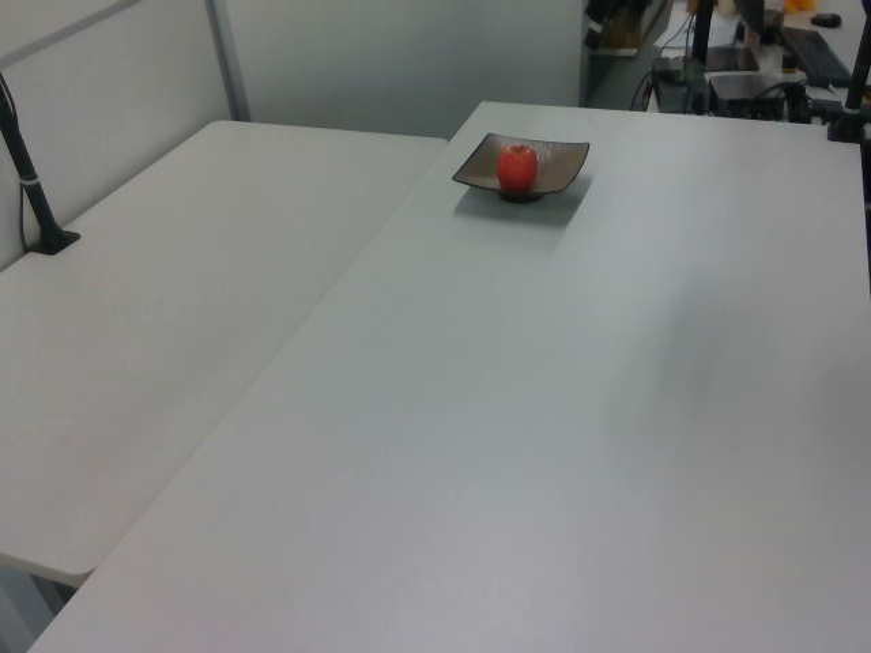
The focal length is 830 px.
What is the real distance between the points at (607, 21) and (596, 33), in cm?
2.2
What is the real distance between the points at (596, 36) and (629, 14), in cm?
10.1
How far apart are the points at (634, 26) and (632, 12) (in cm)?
1.8
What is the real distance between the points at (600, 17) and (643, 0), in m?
0.119
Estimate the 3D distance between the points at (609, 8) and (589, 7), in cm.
2.4
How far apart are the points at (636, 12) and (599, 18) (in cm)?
12.1
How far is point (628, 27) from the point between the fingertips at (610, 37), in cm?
4.4
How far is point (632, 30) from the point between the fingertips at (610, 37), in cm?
4.4
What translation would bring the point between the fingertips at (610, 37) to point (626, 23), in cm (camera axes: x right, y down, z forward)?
2.7, -2.7, 2.3
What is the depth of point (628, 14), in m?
1.116
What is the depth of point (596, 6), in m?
1.036
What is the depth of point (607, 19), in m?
1.030
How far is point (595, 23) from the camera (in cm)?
104.3
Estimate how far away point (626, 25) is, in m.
1.125
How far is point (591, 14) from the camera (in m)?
1.022
